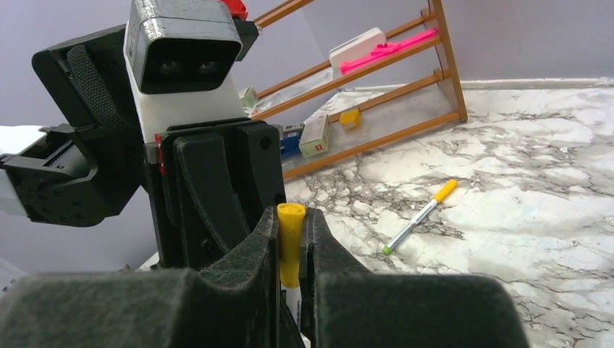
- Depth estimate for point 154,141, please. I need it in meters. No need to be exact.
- Somewhere near 0.15 meters.
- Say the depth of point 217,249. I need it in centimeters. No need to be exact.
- About 16 centimeters.
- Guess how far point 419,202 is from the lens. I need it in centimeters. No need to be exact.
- 43 centimeters from the camera.
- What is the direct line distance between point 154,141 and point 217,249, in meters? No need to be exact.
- 0.06 meters
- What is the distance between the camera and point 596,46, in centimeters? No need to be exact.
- 46 centimeters.
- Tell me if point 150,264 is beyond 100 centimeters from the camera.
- No.
